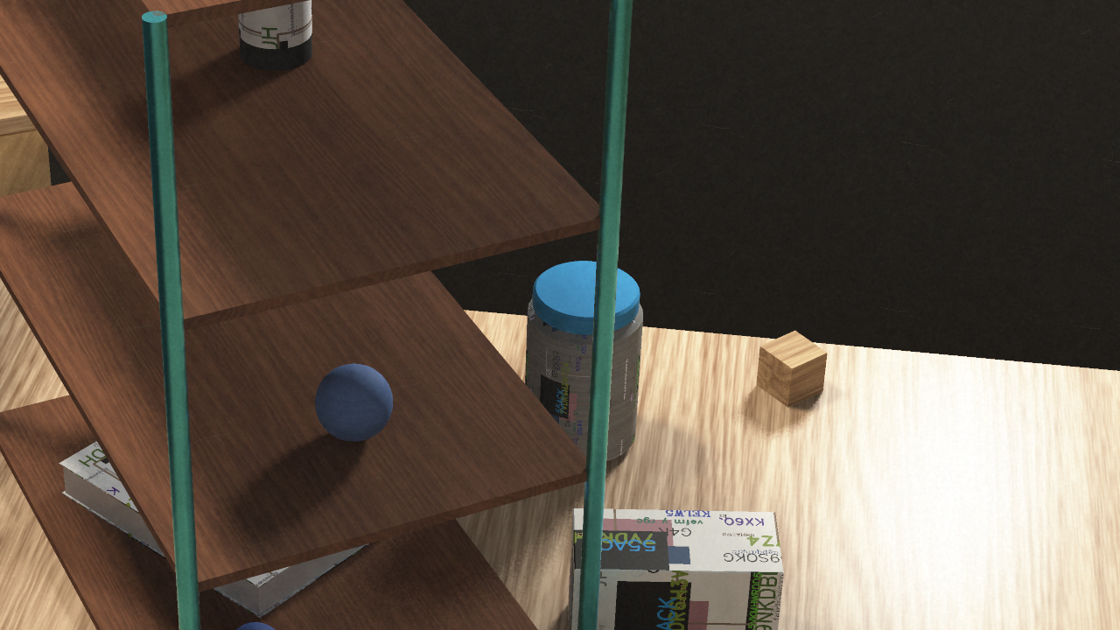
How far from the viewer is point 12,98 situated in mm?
2733

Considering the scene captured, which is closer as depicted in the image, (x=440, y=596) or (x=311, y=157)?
(x=311, y=157)

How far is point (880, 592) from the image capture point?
1.765 metres

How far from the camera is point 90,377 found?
5.320 ft

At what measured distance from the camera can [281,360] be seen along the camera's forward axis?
5.392ft

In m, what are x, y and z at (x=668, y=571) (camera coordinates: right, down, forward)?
(0.068, 0.162, 1.649)

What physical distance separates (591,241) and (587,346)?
59.5 cm

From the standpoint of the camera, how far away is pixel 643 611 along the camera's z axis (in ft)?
5.468

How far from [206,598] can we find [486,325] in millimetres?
382

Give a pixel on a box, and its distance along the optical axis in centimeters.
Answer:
(683, 570), 164.9 centimeters

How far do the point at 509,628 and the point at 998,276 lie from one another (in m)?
0.818

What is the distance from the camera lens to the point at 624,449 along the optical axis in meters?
1.873

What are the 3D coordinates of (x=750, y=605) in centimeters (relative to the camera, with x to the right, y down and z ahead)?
(12.1, 18.5, 166.5)

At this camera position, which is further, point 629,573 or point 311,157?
point 629,573

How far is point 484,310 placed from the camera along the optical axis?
8.029 feet

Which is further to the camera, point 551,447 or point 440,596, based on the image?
point 440,596

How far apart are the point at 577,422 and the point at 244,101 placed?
40.3 centimetres

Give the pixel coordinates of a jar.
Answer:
(571, 348)

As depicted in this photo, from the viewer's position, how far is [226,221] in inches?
56.82
